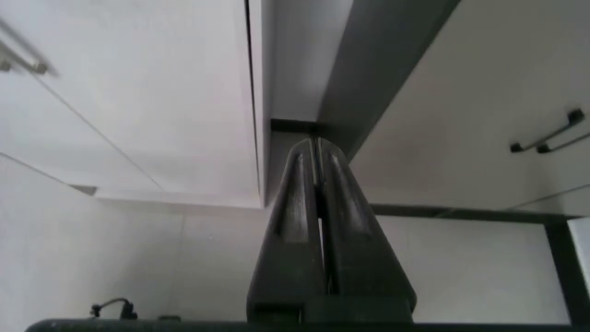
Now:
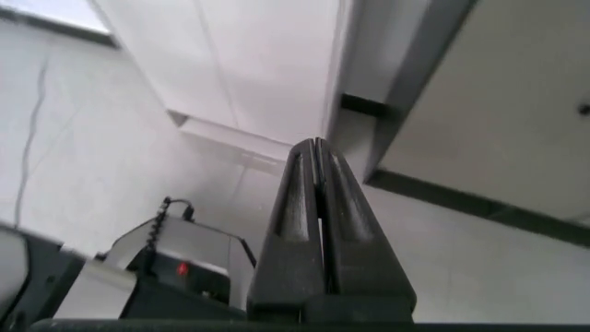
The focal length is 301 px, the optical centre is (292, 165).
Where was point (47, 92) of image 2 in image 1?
out of view
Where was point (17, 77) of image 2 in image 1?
out of view
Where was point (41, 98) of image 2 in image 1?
out of view
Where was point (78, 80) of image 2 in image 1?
out of view
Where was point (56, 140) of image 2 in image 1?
out of view
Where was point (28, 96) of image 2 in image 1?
out of view
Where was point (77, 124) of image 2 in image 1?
out of view
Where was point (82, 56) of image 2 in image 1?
out of view
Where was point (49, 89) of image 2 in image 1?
out of view
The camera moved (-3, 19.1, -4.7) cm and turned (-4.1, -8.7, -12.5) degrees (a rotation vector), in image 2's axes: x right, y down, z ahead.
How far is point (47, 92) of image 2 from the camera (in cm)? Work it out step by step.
Same point in image 1: out of view, so can't triangulate
Estimated depth ≈ 106.2 cm
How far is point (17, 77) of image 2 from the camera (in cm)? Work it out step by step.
Same point in image 1: out of view, so can't triangulate
Estimated depth ≈ 108.3 cm
